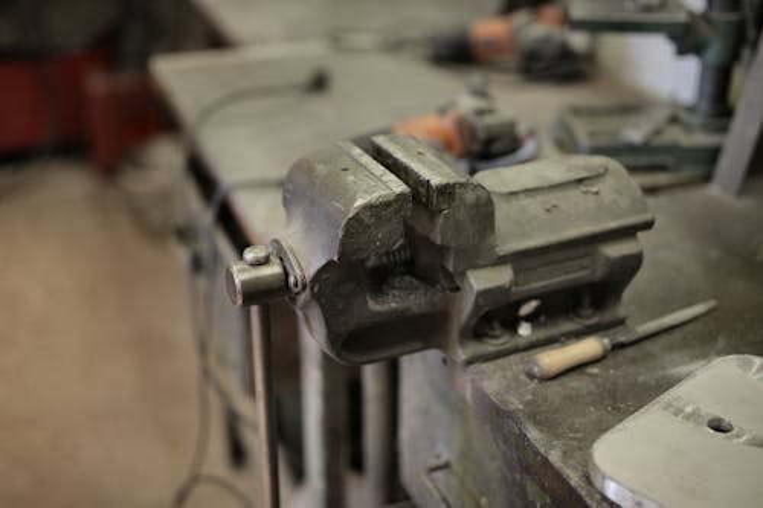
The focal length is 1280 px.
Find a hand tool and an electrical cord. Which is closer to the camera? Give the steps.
Hand tool: at (606, 345), depth ≈ 135.1 cm
Electrical cord: at (260, 92), depth ≈ 212.9 cm
Compare the depths: 135.1 < 212.9
Closer: hand tool
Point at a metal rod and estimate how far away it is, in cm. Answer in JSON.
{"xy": [266, 408], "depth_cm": 134.0}
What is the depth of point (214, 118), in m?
2.02
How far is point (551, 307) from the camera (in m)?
1.37
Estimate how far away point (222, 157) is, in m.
1.86
